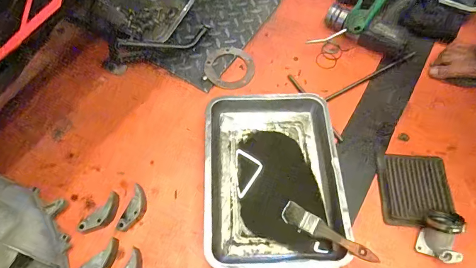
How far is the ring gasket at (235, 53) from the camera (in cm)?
75.2
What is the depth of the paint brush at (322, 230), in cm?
55.5
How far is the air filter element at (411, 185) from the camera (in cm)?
61.8
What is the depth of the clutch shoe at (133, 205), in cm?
58.3
